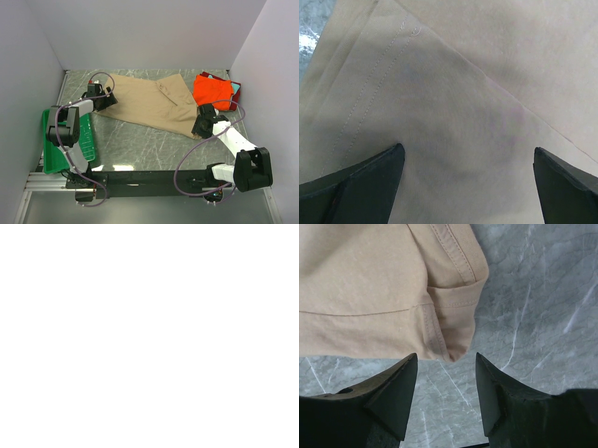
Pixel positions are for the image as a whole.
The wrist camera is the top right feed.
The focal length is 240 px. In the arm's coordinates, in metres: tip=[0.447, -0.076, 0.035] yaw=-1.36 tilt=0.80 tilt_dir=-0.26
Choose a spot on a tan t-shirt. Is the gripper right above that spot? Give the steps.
Tan t-shirt: pixel (483, 98)
Spot straight below the gripper: (455, 143)
Gap right in the image ≈ 0.021 m
Gap up in the image ≈ 0.031 m
Image right, in the arm's axes = (cos(yaw), sin(yaw)) = (cos(-1.36), sin(-1.36)) = (0.209, -0.978)
Image up, in the arm's axes = (-sin(yaw), cos(yaw)) = (0.978, 0.209)
Move = gap right · image right + gap up · image up = 0.021 · (0.209, -0.978) + 0.031 · (0.978, 0.209) = (0.035, -0.014) m
Target = tip + move = (0.447, -0.076) + (0.035, -0.014) = (0.482, -0.090) m
Distance to move = √(0.035² + (-0.014)²) = 0.038 m
Lined up (within 0.02 m)? 0.038 ≥ 0.02, so no
